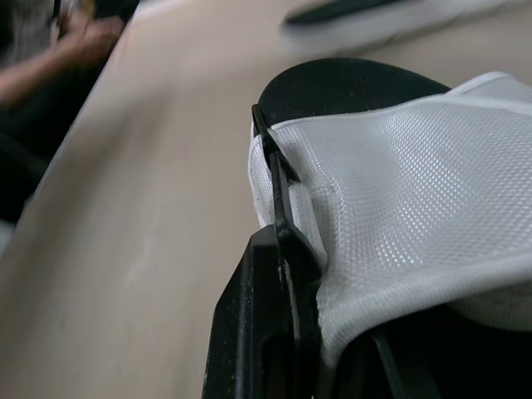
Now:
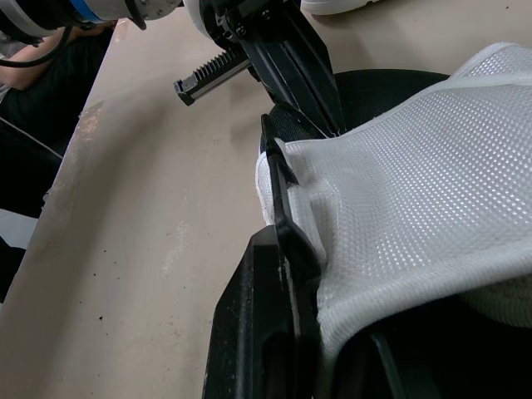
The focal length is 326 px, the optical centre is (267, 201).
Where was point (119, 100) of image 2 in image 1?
[102, 127]
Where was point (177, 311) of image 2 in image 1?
[132, 320]
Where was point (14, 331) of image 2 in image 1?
out of view
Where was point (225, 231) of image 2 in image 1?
[183, 250]
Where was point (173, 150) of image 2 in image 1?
[146, 175]
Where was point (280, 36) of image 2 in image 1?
moved
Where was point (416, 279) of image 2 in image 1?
on the gripper
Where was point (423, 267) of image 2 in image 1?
on the gripper
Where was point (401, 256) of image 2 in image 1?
on the gripper
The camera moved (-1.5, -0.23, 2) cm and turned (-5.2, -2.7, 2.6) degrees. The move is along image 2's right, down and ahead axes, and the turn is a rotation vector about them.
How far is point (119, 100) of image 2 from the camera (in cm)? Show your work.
Match in image 1: (102, 127)
Lens distortion: small
Corrected for the turn = (102, 127) rotated by (5.2, 2.7, -2.6) degrees = (113, 105)
Shift in x = 113 − 119 = -6 px, too small to triangulate
Depth by eye ≈ 29.1 cm
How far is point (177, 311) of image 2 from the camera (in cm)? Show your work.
Match in image 1: (132, 320)
Lens distortion: small
Corrected for the turn = (132, 320) rotated by (5.2, 2.7, -2.6) degrees = (158, 291)
Shift in y = 291 − 311 = -20 px
Pixels from centre = 291 − 201 = 90 px
Depth = (focal length × move down − pixels from centre × move ahead) / shift = (326 × (-0.23) − 90 × 2) / (-20) = (-74.98 − 180) / (-20) = -254.98 / (-20) = 12.7 cm
